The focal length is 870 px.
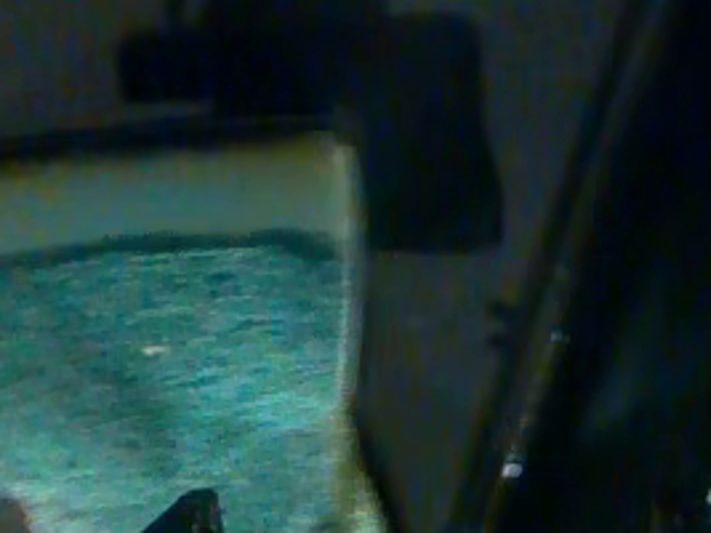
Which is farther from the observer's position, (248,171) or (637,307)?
(637,307)

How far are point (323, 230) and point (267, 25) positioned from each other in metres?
0.034

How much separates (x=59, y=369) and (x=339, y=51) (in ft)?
0.178

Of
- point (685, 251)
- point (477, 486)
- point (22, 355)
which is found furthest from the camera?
point (477, 486)

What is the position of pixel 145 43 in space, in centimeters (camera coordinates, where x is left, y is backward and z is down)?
(2.8, -11.8, -3.0)

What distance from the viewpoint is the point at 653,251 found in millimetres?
130

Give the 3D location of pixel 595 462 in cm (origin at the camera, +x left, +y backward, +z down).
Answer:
(-4.0, -14.1, 3.2)

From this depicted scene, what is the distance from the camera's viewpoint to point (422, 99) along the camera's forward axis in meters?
0.122

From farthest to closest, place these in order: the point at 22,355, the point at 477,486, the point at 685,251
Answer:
the point at 477,486, the point at 685,251, the point at 22,355

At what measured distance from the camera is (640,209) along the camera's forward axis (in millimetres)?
129

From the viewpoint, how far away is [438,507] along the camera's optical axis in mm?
152

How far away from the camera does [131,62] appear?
11.8 cm

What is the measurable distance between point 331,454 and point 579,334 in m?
0.047

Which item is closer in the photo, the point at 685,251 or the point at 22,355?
the point at 22,355

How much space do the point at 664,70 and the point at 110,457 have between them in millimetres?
91

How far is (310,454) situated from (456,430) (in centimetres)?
3.7

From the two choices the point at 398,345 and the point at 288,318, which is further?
the point at 398,345

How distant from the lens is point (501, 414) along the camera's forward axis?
0.475 feet

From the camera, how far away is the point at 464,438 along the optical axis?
5.76 inches

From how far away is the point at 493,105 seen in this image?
12.3 centimetres

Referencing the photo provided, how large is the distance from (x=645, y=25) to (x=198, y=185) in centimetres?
6.6

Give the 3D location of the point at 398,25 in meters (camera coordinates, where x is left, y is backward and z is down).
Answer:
(-0.006, -0.118, -0.033)

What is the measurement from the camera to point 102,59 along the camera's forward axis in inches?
4.65
